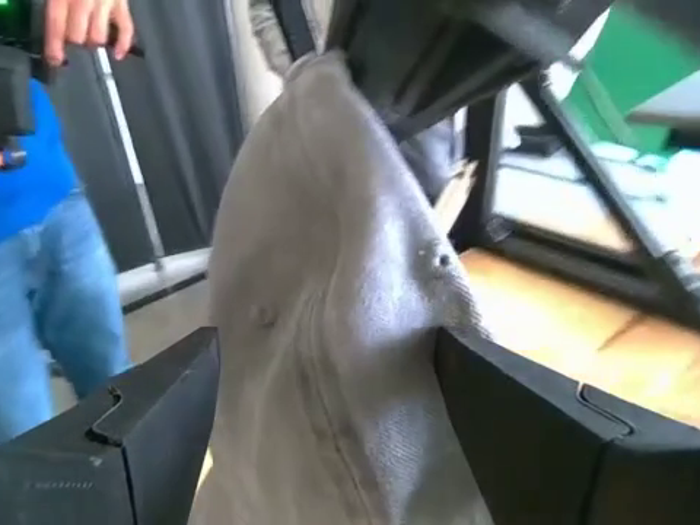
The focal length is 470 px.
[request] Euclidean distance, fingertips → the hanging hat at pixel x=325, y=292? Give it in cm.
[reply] 1.4cm.
